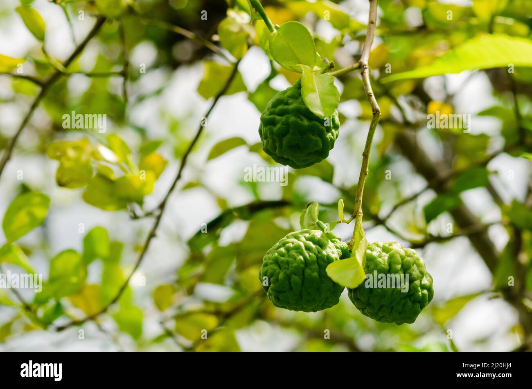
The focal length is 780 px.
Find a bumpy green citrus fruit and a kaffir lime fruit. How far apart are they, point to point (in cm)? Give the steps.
Bumpy green citrus fruit: pixel (296, 131), depth: about 45.7 cm
Kaffir lime fruit: pixel (303, 270), depth: about 44.6 cm
Difference in the image plane: about 8.1 cm
Depth difference = 45.7 - 44.6 = 1.1 cm
Total distance = sqrt(difference in the image plane^2 + depth difference^2) = sqrt(8.1^2 + 1.1^2) = 8.2 cm
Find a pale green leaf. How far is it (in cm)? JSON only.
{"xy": [319, 92], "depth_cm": 43.6}
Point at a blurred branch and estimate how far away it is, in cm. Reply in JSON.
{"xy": [160, 209], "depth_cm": 67.1}
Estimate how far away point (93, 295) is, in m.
0.744
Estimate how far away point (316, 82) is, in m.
0.439
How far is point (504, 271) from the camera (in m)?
0.759
